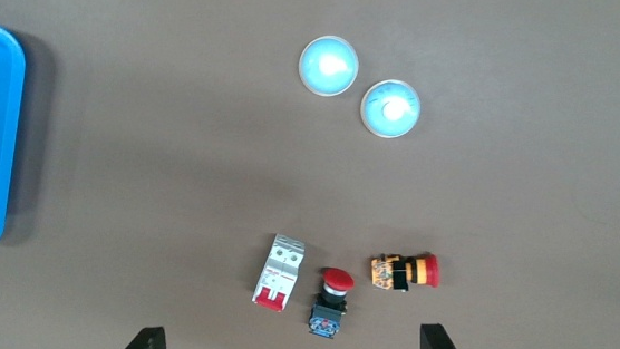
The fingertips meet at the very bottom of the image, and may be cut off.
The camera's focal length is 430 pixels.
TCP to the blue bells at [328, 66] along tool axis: 29.6 centimetres
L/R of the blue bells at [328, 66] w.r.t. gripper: right
